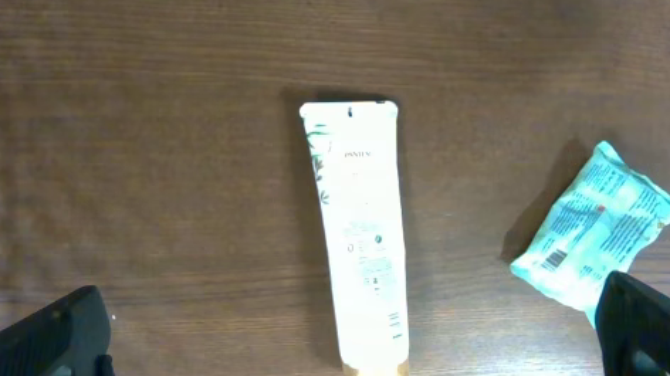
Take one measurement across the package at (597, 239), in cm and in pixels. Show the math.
True size ~ 11.7 cm
Edge pixels: (554, 298), (644, 176)
Size in the image = sqrt((644 - 554)**2 + (298 - 176)**2) = 152 px
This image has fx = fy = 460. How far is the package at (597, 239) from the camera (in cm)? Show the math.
Distance from the camera = focal length * true size / size in the image = 460 * 11.7 / 152 = 35.4 cm
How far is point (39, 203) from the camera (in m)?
0.33
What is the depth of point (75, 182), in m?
0.33
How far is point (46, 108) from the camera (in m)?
0.33
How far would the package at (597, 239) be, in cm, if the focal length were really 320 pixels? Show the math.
Distance from the camera = focal length * true size / size in the image = 320 * 11.7 / 152 = 24.6 cm
